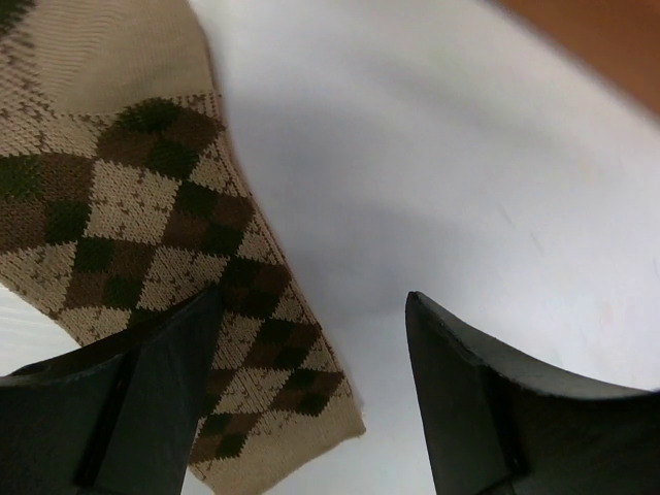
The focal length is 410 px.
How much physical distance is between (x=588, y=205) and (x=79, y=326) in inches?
8.86

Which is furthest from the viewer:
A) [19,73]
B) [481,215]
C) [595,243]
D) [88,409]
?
[595,243]

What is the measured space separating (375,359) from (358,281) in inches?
1.75

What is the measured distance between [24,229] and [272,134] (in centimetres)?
8.3

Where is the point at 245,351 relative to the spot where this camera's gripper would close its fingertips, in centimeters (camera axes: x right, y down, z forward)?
(-2.8, 2.4, 1.5)

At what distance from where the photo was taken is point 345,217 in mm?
160

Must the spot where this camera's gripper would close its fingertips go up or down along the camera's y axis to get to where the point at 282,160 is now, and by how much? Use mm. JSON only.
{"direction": "up", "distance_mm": 50}

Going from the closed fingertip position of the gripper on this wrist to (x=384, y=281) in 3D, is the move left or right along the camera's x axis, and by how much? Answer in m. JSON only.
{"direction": "right", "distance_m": 0.030}

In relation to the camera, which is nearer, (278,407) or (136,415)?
(136,415)

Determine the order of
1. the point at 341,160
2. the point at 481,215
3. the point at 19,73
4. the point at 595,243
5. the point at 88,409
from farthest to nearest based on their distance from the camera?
the point at 595,243 > the point at 481,215 > the point at 341,160 > the point at 19,73 > the point at 88,409

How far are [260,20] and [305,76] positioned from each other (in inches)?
0.86

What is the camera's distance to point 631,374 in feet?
0.853

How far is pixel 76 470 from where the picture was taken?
68 millimetres

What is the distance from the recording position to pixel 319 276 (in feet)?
0.545

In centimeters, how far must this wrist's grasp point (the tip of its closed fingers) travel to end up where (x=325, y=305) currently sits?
2.4

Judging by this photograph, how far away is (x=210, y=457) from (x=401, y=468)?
0.368 ft

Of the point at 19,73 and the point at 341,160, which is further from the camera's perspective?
the point at 341,160

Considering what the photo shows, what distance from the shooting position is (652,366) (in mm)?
263

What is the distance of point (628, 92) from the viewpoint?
17.4cm

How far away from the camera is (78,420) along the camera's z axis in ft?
0.212

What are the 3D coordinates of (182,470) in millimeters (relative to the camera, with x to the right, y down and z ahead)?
(-41, 62, 113)

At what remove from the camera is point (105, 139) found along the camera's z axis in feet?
0.402

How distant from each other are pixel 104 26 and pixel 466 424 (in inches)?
5.51

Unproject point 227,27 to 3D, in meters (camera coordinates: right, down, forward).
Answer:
(-0.031, -0.069, 0.124)

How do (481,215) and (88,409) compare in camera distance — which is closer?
(88,409)

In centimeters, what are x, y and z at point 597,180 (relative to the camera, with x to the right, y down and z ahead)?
(12.8, -3.3, 19.0)

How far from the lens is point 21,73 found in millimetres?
111
